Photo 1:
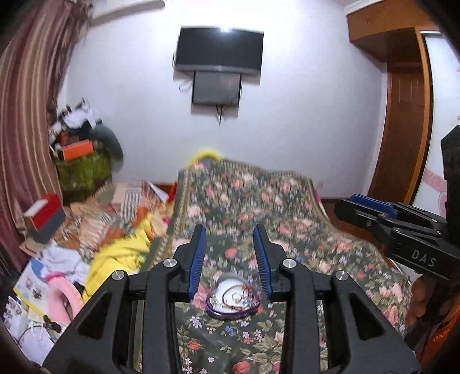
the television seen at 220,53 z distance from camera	1131 millimetres
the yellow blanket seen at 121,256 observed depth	381 millimetres
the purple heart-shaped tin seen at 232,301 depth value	268 millimetres
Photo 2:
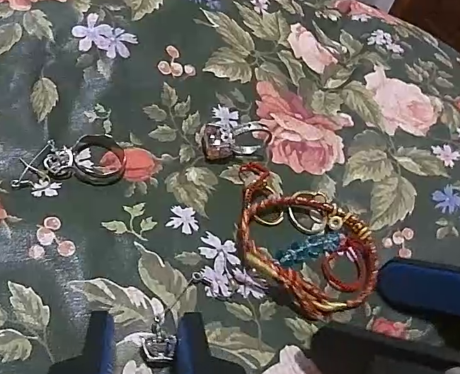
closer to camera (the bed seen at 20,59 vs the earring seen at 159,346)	the earring
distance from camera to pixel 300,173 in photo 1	1707 millimetres
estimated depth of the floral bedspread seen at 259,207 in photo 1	703 millimetres
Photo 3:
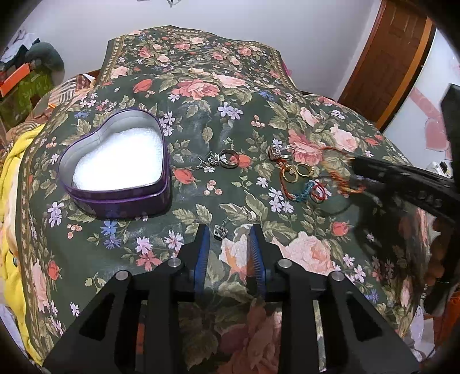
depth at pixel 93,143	116 millimetres
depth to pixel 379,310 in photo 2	155 millimetres
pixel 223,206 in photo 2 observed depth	162 millimetres
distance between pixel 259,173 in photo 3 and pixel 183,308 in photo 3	130 millimetres
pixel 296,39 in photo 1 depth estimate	1145 millimetres
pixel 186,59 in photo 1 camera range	1126 millimetres
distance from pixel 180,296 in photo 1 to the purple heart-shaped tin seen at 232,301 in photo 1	261 millimetres
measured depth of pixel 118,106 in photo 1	1237 millimetres
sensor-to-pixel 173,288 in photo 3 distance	62 millimetres
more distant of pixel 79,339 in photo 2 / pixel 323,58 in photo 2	pixel 323,58 in photo 2
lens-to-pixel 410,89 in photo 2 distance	226 millimetres
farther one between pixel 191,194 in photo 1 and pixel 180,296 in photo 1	pixel 191,194 in photo 1
